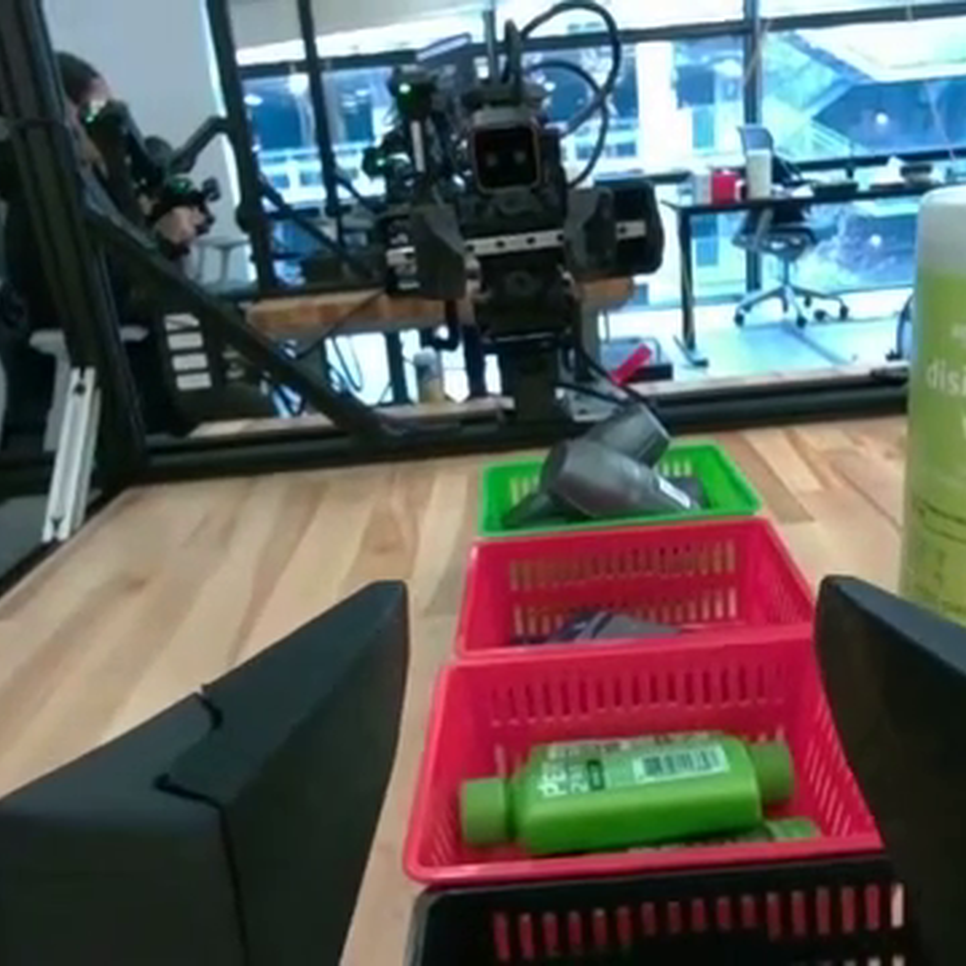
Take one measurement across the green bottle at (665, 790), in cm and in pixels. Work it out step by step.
Real span: about 12.2 cm
Opposite edges: (459, 808), (793, 779)
Span in the image = sqrt((793 - 459)^2 + (808 - 779)^2) = 335 px
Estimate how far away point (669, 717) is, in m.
0.349
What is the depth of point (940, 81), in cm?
396.3
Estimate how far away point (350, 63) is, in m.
3.339
